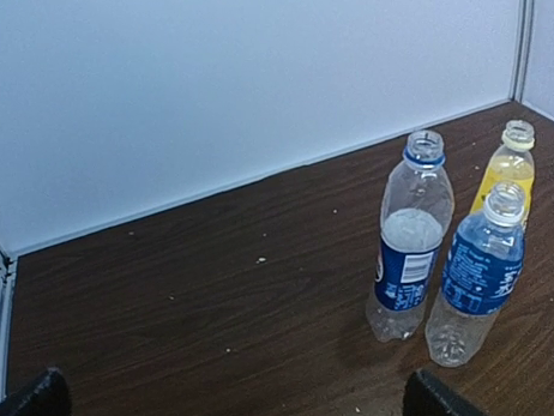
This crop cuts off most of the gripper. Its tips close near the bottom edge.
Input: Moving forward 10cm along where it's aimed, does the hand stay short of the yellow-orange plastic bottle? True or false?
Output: true
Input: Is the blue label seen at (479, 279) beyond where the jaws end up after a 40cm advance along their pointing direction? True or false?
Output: false
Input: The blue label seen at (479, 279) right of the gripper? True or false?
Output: true
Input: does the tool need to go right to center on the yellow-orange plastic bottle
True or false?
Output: true
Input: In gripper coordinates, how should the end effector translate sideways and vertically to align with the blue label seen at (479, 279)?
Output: 18.8cm right, 8.7cm down
